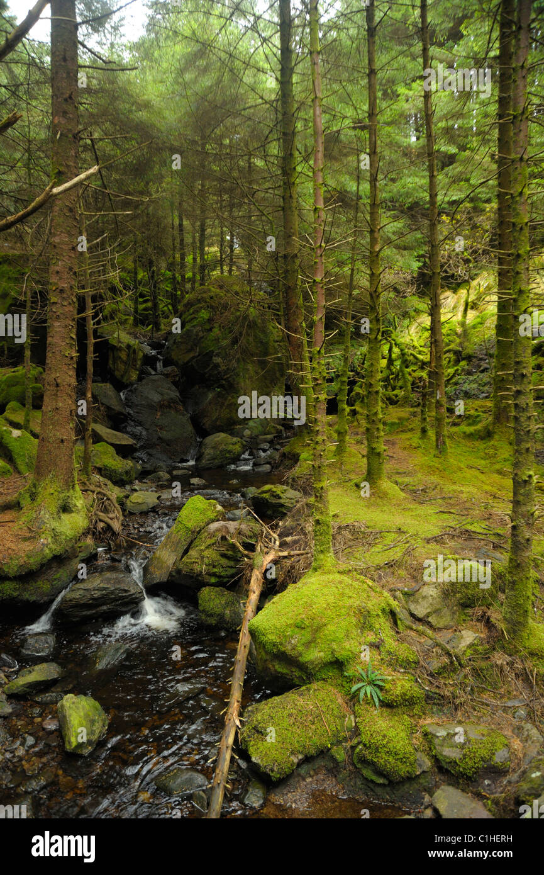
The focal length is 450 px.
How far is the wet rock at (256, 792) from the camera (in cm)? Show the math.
Endpoints: (260, 781), (250, 808)
Actual size ≈ 23.8 cm
Size in pixels = √((260 - 250)² + (808 - 781)²) = 29 px
Depth = focal length · actual size / size in pixels = 450 · 23.8 / 29 = 369.3 cm
